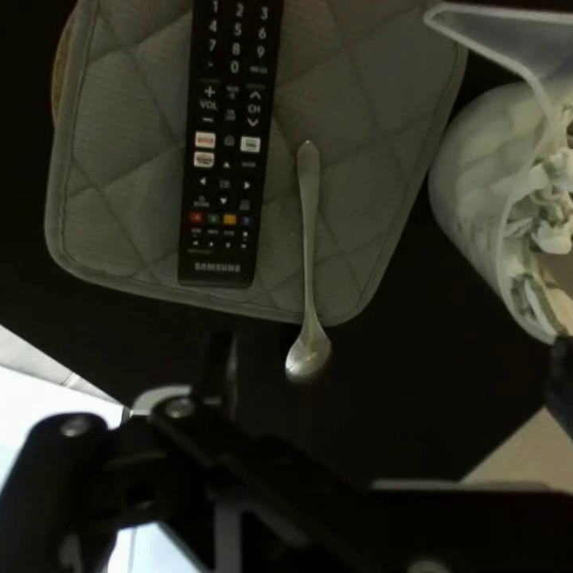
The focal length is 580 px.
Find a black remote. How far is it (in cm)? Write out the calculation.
Pixel: (236, 25)
Opposite edges: (186, 139), (267, 144)
Span in pixels = sqrt((267 - 186)^2 + (144 - 139)^2) = 81 px
Physical span: about 4.2 cm
Depth = focal length * physical span / span in pixels = 580 * 4.2 / 81 = 30.1 cm
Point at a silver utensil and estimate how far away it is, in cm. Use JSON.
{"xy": [310, 348], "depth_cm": 38.8}
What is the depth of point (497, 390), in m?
0.447
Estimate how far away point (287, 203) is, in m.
0.345
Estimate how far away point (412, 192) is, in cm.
35.8
